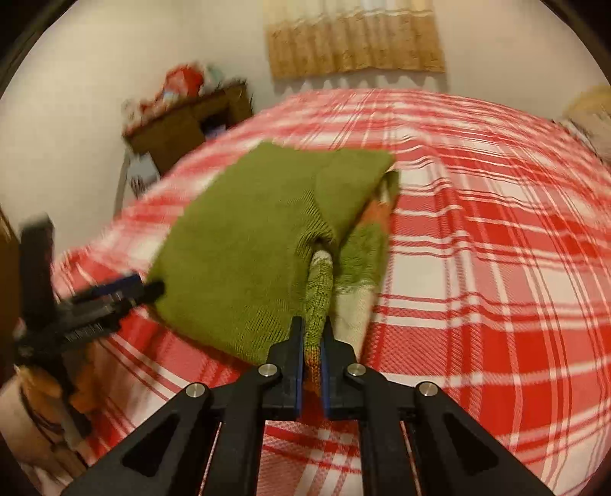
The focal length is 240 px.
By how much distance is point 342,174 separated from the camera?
0.18 m

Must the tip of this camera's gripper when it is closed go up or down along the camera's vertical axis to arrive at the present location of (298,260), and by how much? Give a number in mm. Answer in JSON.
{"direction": "up", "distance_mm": 38}

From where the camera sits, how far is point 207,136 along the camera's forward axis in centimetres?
148.4

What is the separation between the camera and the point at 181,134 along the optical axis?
3.940 ft

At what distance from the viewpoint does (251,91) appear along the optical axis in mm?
1671

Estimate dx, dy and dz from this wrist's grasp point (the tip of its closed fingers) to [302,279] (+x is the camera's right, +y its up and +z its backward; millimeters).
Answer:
(-4, 28, -3)

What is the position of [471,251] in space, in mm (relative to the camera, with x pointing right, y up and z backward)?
(131, 10, -153)

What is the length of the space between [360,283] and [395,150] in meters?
0.26

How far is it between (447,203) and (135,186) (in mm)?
1896

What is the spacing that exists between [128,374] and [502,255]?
1.085ft

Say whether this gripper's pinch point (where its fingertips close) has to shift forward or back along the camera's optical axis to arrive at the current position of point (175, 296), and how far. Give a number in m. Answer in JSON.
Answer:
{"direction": "forward", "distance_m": 0.032}

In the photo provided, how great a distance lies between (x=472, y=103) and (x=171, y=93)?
1929 millimetres

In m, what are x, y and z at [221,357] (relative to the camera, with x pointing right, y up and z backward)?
(-0.059, -0.065, -0.145)

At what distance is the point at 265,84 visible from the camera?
1.60 m

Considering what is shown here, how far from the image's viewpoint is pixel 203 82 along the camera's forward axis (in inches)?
56.13

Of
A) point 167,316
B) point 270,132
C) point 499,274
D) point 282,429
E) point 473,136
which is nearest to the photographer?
point 282,429

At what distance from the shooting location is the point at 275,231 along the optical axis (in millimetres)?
150

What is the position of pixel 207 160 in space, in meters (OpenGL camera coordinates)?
(-0.206, 0.211, -0.416)

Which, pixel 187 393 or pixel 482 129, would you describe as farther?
pixel 482 129

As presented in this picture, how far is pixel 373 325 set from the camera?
0.447 feet

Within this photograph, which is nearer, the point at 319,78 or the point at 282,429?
the point at 282,429

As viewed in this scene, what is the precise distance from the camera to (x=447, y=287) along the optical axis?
0.462 ft

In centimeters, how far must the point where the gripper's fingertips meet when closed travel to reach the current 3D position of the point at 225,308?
5.5

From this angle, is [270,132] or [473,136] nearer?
[473,136]

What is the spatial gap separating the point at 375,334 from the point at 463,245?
106mm

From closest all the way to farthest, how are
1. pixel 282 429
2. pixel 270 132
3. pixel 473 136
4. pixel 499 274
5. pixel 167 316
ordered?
pixel 282 429
pixel 499 274
pixel 167 316
pixel 473 136
pixel 270 132
